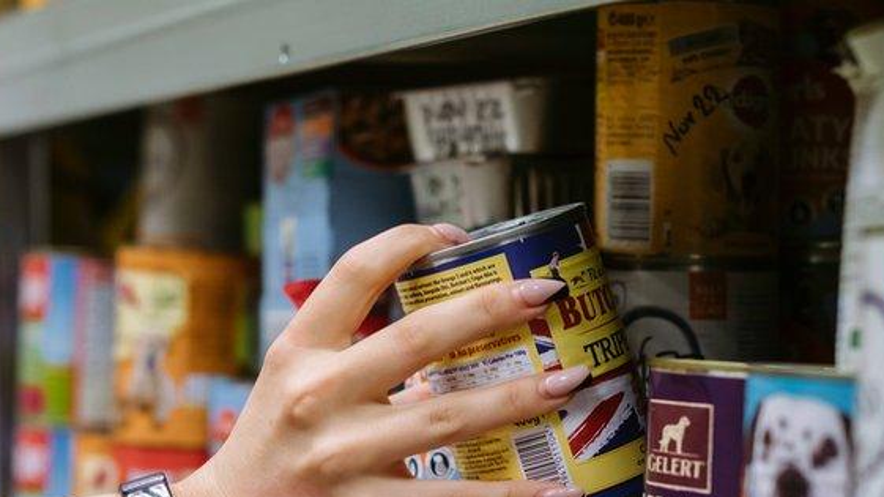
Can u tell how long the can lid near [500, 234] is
roughly 67 mm
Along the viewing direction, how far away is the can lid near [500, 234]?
roughly 858 mm
